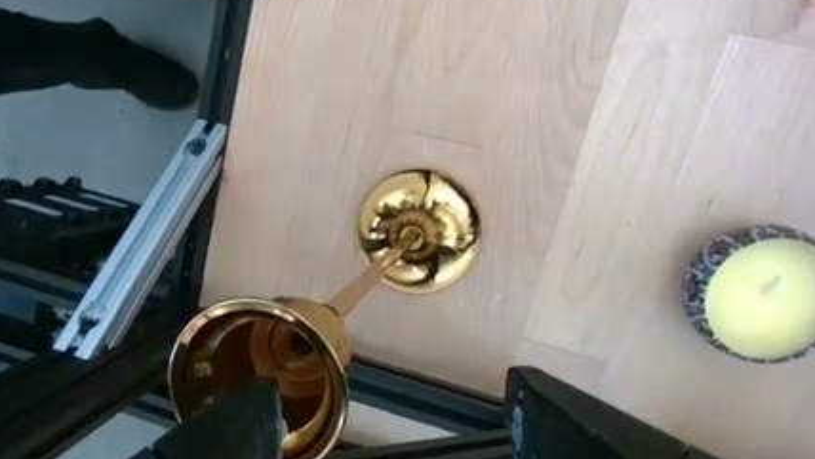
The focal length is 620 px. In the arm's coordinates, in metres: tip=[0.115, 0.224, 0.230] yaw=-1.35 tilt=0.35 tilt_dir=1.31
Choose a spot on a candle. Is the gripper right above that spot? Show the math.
Candle: at (768, 290)
Going straight down, the gripper lands at: (489, 241)
Gap right in the image ≈ 0.123 m
Gap up in the image ≈ -0.012 m
Image right, in the arm's axes = (cos(yaw), sin(yaw)) = (cos(-1.35), sin(-1.35)) = (0.219, -0.976)
Image up, in the arm's axes = (-sin(yaw), cos(yaw)) = (0.976, 0.219)
Move = gap right × image right + gap up × image up = 0.123 × (0.219, -0.976) + (-0.012) × (0.976, 0.219) = (0.015, -0.123) m
New position = tip + move = (0.115, 0.224) + (0.015, -0.123) = (0.130, 0.101) m
Distance to move = √(0.015² + (-0.123)²) = 0.124 m
Lined up (within 0.02 m)? 0.124 ≥ 0.02, so no
